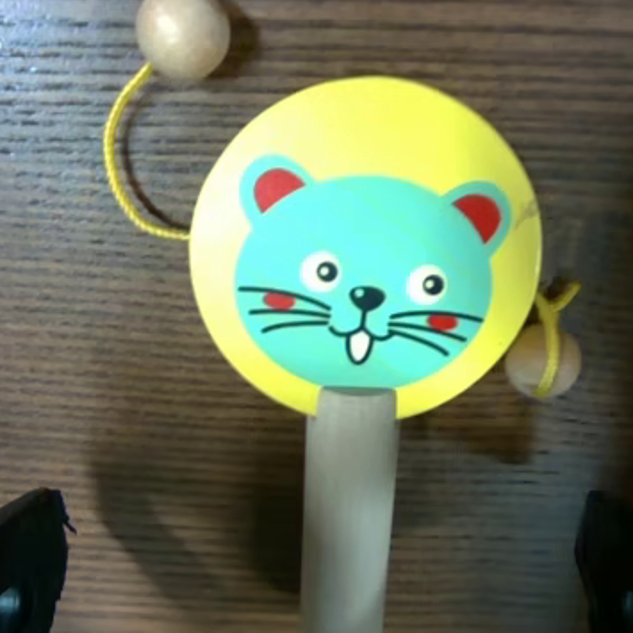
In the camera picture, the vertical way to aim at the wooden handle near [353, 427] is up.
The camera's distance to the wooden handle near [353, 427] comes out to 87 mm.
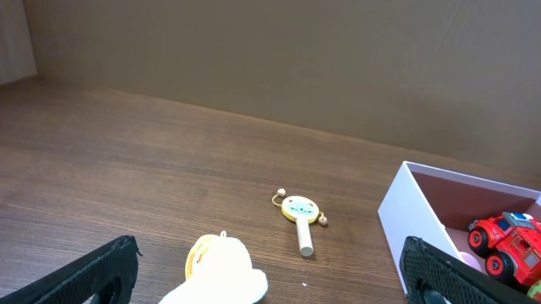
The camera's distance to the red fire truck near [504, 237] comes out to 337 mm.
